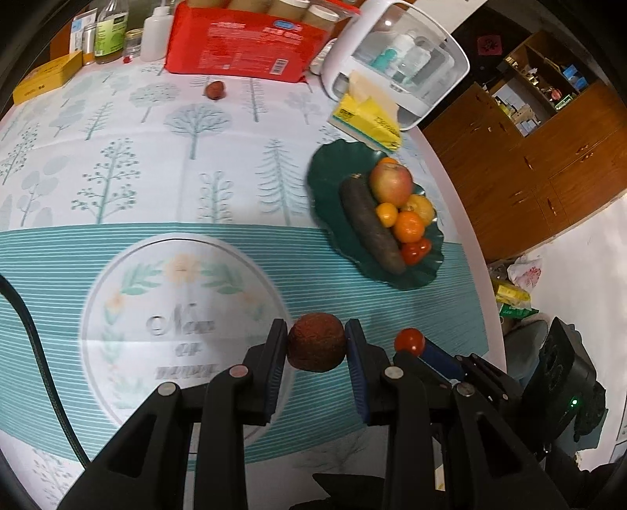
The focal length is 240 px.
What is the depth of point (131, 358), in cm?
14.8
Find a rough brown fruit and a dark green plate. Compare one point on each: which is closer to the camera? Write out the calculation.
Rough brown fruit: at (316, 342), depth ≈ 10.7 cm
Dark green plate: at (334, 162), depth ≈ 31.6 cm
Compare the depths: 10.7 < 31.6
Closer: rough brown fruit
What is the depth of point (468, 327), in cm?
35.2
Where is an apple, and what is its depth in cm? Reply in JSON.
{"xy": [390, 181], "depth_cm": 29.7}
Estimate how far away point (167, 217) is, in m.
0.204
